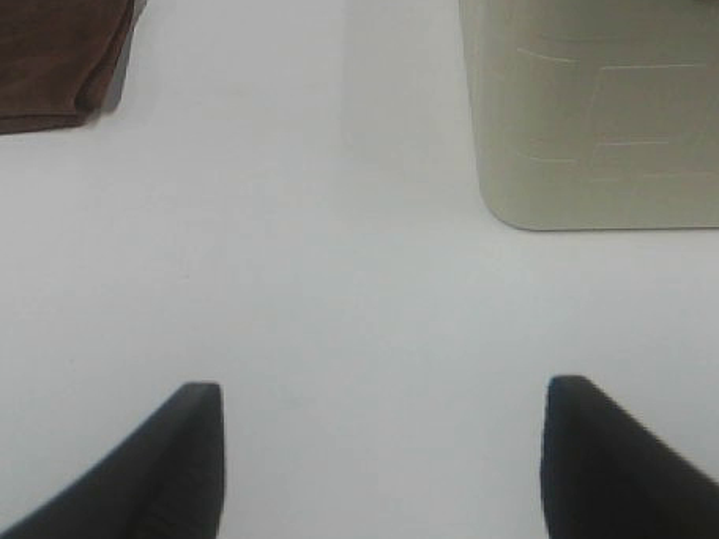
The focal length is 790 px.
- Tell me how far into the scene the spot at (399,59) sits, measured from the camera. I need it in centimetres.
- The spot at (399,59) sits about 56.4 cm away.
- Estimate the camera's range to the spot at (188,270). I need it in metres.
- I'd say 0.455 m.
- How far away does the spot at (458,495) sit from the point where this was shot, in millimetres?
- 370 mm.
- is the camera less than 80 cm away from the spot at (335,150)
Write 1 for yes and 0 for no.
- 1
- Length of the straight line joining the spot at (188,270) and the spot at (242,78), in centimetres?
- I get 17.2 cm.
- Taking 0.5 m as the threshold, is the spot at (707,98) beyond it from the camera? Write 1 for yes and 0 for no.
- 0
